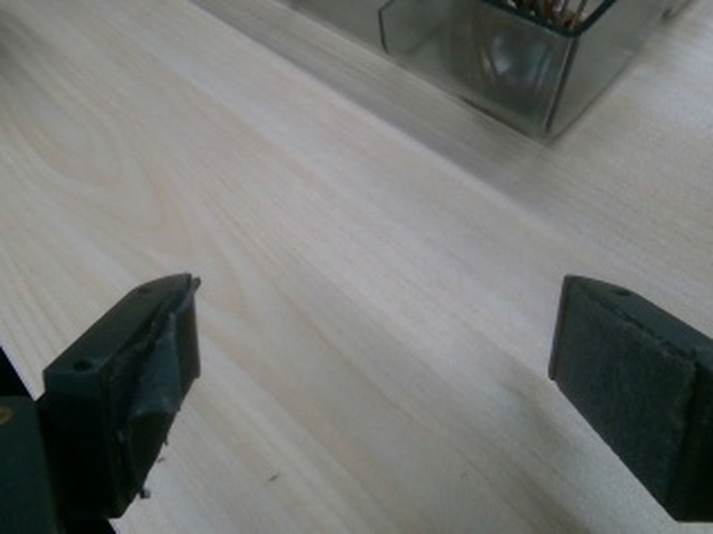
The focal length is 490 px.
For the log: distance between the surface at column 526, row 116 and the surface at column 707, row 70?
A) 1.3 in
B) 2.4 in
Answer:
B
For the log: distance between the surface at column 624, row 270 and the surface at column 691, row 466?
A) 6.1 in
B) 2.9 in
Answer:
B
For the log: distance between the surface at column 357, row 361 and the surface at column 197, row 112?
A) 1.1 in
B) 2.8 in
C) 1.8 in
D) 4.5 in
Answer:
D
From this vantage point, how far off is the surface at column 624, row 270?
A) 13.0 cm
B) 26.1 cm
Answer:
A
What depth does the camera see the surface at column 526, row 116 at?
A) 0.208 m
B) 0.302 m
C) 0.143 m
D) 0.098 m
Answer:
C
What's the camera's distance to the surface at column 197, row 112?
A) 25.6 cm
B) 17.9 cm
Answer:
B
